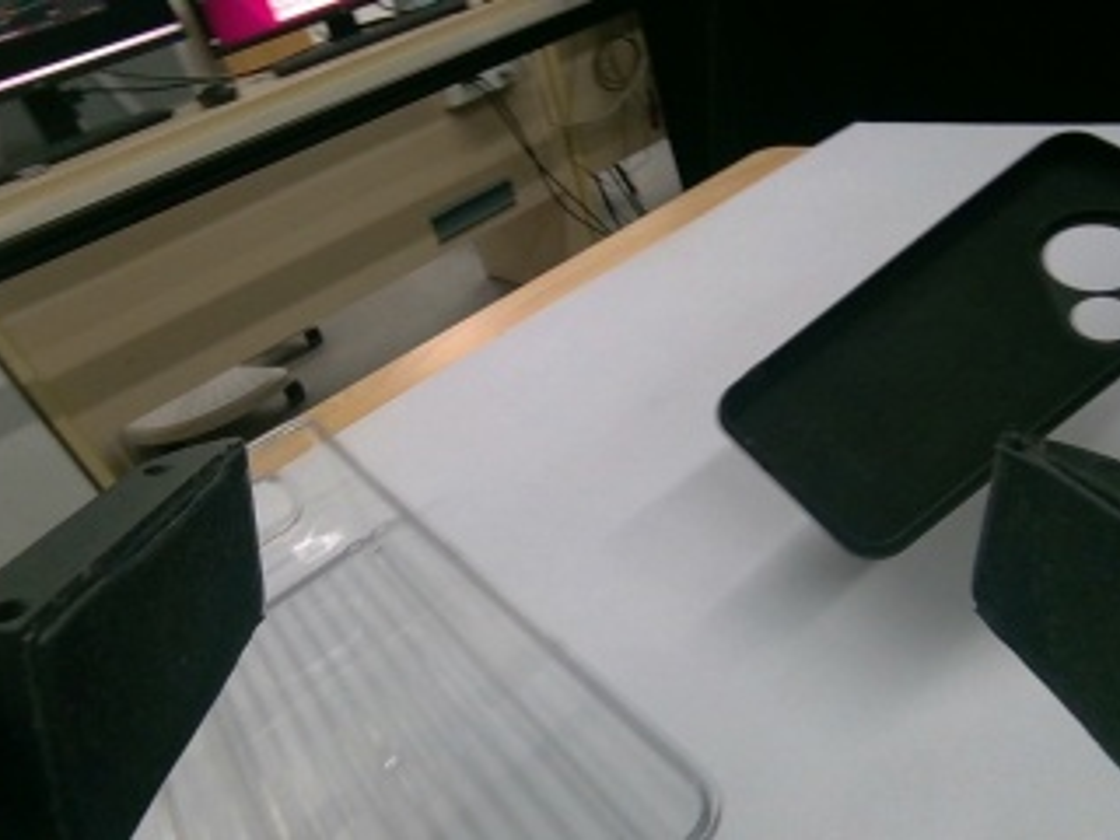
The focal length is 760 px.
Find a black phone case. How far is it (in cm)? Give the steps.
Pixel: (946, 358)
Edge pixels: (922, 239), (1063, 417)
Apparent size = sqrt((1063 - 922)^2 + (417 - 239)^2) = 227 px
Physical size: about 7.6 cm
Distance = focal length * physical size / apparent size = 760 * 7.6 / 227 = 25.4 cm
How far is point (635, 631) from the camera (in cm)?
28.4
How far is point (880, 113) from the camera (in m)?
1.474
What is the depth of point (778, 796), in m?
0.220
